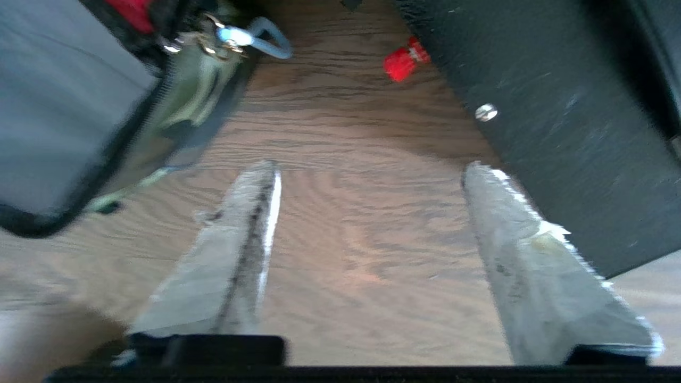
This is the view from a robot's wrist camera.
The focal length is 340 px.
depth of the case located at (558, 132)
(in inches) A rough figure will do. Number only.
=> 7
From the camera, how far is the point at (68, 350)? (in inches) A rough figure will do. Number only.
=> 23
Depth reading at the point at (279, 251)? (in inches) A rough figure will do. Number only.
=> 17
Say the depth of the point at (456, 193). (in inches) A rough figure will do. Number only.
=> 14
